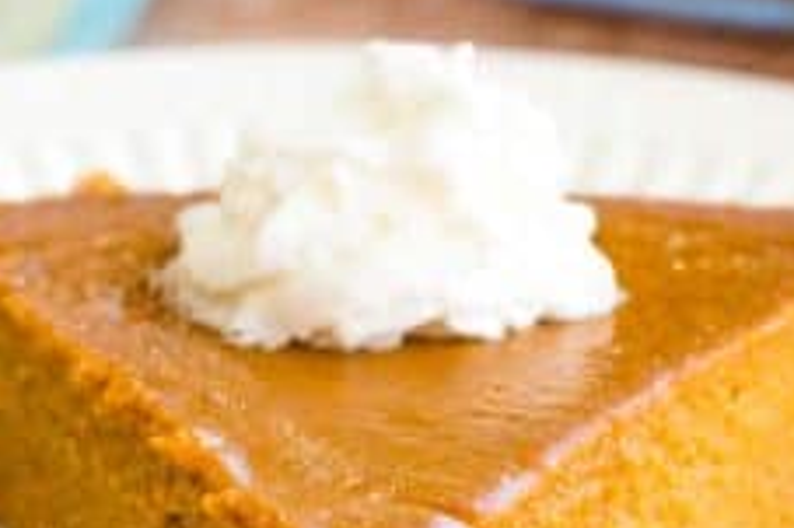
camera to the whipped cream dollop at (393, 218) distance pls -> 16 in
